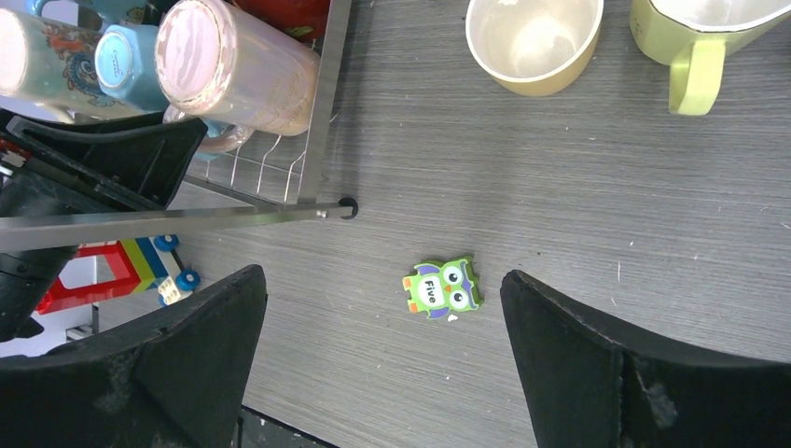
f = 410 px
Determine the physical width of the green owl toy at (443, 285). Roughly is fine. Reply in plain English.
7 cm or so.
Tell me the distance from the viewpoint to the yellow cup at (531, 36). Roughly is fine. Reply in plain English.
Around 34 cm.
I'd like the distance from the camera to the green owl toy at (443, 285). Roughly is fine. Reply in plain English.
About 38 cm.
